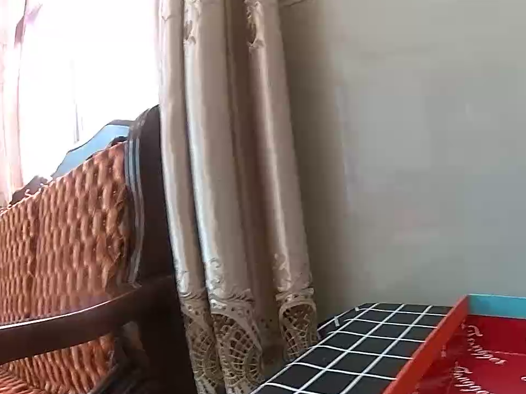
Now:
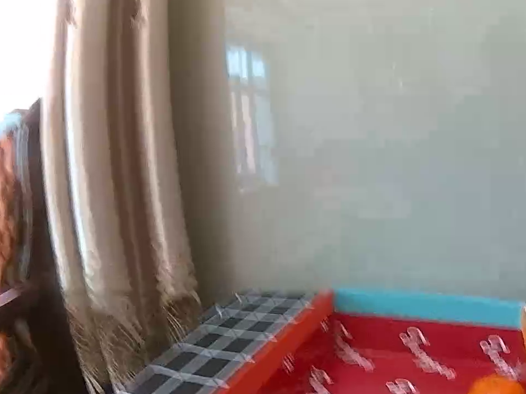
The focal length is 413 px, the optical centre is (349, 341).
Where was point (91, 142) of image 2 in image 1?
[215, 154]
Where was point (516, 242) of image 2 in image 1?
out of view
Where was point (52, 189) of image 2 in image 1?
[174, 197]
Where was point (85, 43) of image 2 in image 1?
[205, 60]
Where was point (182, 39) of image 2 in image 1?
[294, 64]
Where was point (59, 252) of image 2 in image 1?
[180, 257]
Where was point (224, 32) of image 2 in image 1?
[336, 59]
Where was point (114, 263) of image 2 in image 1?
[237, 270]
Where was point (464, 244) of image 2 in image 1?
out of view
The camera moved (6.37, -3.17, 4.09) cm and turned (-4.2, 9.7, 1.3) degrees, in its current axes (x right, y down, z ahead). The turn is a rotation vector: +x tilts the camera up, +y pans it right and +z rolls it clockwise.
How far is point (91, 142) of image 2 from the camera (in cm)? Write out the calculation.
Match in image 1: (215, 154)
Lens distortion: too large to triangulate
Depth by eye ~ 41.9 cm
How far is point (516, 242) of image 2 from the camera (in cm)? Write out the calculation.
Match in image 1: out of view, so can't triangulate
Depth by eye ~ 48.3 cm
